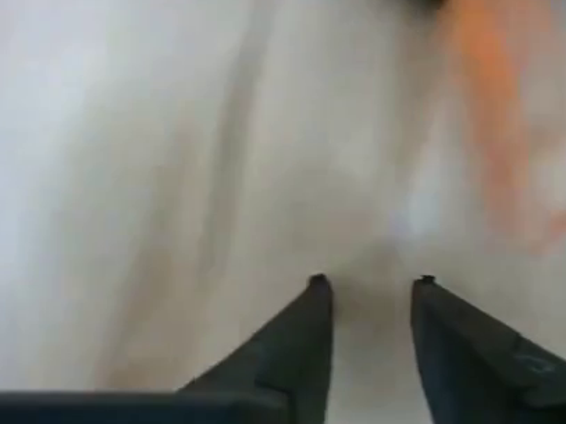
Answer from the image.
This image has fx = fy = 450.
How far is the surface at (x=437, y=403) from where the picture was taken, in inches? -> 3.3
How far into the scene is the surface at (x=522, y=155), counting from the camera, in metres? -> 0.111
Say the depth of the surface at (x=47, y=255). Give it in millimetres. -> 112
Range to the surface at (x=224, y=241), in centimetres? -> 11.1
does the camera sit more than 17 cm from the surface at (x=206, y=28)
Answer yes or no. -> no
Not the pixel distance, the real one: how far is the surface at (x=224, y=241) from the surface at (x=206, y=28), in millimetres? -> 52
